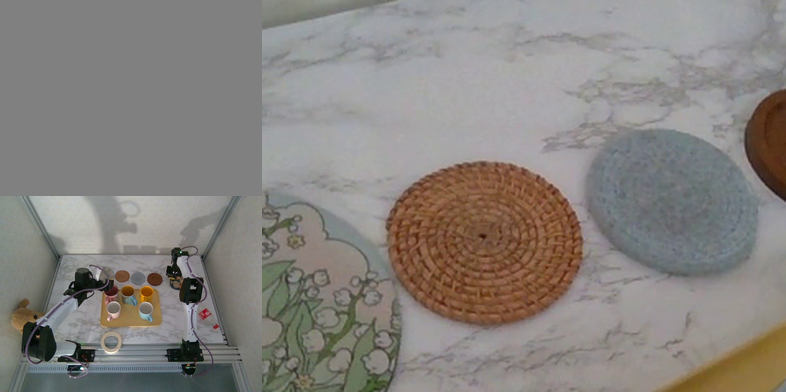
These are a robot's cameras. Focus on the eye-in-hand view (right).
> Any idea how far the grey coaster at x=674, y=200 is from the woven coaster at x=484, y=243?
about 118 millimeters
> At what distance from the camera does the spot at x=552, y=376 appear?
about 312 millimeters
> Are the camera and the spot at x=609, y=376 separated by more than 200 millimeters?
yes
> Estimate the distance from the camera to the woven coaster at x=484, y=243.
about 354 millimeters
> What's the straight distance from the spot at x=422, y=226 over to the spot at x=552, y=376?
about 110 millimeters
